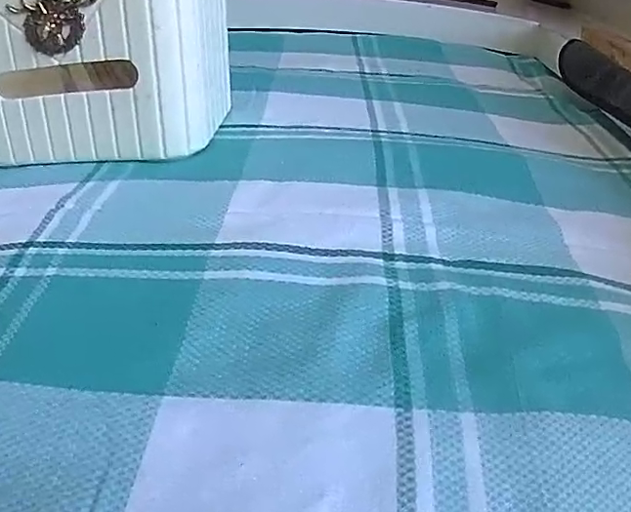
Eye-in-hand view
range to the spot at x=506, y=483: 0.166 m
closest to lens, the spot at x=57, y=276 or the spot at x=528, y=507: the spot at x=528, y=507
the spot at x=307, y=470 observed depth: 0.165 m
